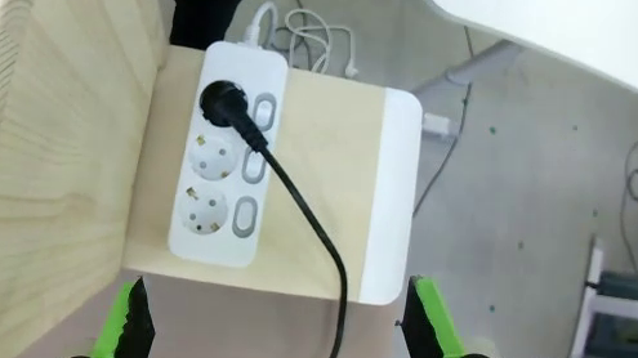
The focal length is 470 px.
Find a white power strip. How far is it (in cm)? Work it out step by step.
Pixel: (223, 177)
Edges: (208, 263), (247, 46)
Apparent span = sqrt((247 - 208)**2 + (263 - 46)**2) = 220 px
True span ~ 17.6 cm
Distance = focal length * true span / apparent span = 470 * 17.6 / 220 = 37.6 cm
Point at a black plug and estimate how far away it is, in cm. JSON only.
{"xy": [223, 102], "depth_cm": 35.0}
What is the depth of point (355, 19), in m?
1.42
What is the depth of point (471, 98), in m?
1.46
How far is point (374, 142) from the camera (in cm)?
41.9
